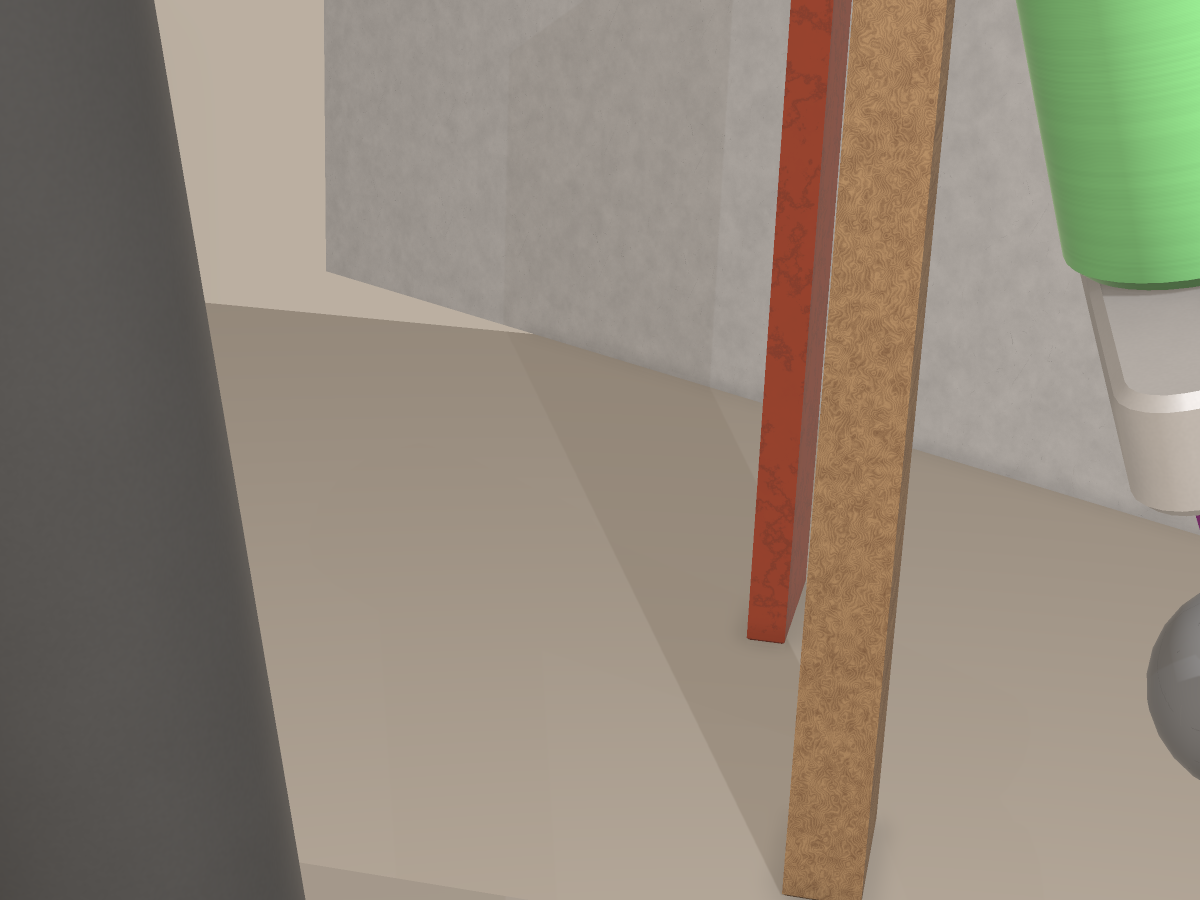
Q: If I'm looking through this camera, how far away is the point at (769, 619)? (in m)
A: 2.97 meters
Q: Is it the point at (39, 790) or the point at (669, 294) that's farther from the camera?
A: The point at (669, 294)
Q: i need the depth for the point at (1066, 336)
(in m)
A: 3.71 meters
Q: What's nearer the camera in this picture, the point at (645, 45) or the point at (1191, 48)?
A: The point at (1191, 48)
